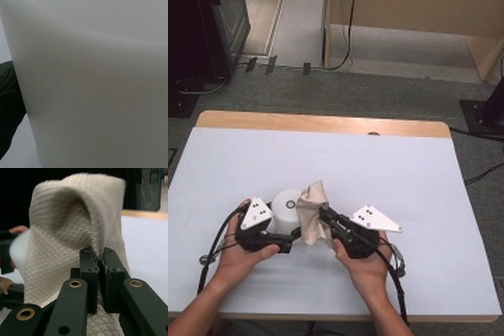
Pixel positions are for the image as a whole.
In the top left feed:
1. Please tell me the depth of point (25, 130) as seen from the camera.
~16.2 cm
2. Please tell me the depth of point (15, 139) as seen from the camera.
~15.8 cm
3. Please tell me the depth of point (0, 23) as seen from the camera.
~23.6 cm
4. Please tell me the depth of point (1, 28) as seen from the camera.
~23.1 cm
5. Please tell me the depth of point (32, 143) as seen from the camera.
~15.7 cm
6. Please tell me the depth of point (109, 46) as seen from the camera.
~4.6 cm
